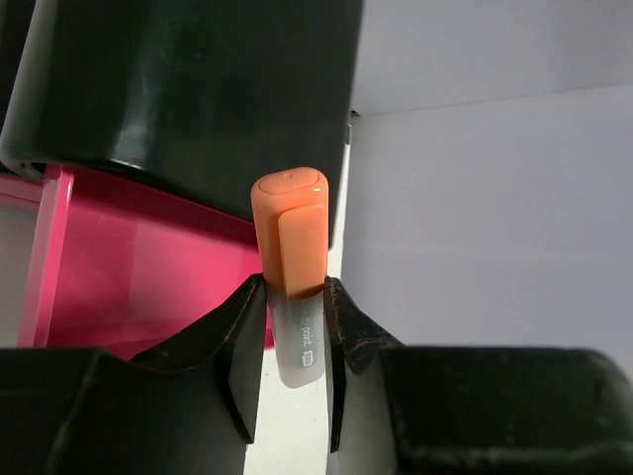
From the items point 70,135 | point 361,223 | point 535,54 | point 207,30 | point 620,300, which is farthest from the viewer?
point 361,223

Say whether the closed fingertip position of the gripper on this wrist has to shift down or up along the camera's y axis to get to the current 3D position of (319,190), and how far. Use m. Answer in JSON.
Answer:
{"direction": "up", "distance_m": 0.032}

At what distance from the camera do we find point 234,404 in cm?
8.6

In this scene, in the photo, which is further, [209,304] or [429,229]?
[429,229]

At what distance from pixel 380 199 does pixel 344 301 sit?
0.618 metres

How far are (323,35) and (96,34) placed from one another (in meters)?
0.142

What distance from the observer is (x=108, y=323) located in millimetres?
182

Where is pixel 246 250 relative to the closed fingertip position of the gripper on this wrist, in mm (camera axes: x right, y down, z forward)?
(-37, -10, 116)

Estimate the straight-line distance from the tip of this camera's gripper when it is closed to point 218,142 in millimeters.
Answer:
71

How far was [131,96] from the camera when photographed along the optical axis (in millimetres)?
138

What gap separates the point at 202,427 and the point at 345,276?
0.675 metres

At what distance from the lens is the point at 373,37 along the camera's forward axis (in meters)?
0.468

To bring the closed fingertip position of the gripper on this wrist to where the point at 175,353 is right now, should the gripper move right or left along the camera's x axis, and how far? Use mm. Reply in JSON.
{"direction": "left", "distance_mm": 20}

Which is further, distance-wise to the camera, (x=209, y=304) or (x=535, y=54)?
(x=535, y=54)

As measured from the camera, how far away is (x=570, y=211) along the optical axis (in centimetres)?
55.3

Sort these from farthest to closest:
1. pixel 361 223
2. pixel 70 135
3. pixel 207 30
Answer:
pixel 361 223
pixel 207 30
pixel 70 135

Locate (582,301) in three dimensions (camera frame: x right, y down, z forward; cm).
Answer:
(38.1, 8.4, 53.5)

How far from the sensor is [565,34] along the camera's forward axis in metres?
0.426

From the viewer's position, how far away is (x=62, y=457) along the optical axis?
3.3 cm

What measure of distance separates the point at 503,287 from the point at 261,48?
0.539 m

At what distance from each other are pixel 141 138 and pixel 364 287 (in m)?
0.604

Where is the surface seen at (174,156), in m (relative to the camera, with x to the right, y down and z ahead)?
(-0.052, -0.033, 0.150)

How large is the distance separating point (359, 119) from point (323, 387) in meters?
0.494

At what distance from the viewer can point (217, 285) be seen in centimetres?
24.3

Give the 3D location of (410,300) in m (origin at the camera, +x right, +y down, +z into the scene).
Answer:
(0.174, 0.101, 0.663)

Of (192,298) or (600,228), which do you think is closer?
(192,298)

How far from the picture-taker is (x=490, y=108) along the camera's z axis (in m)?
0.623
